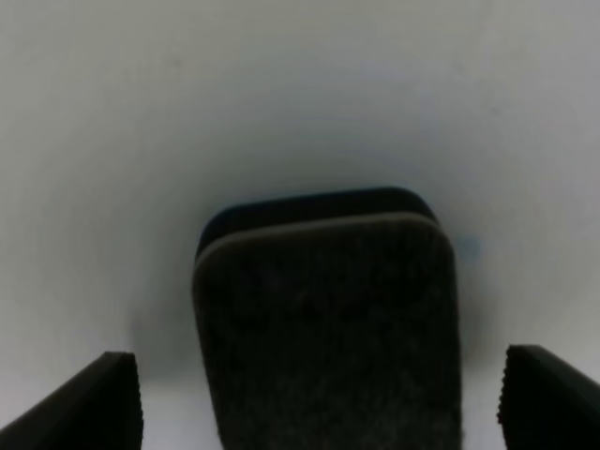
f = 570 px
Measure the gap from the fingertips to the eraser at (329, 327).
1.8 centimeters in a straight line.
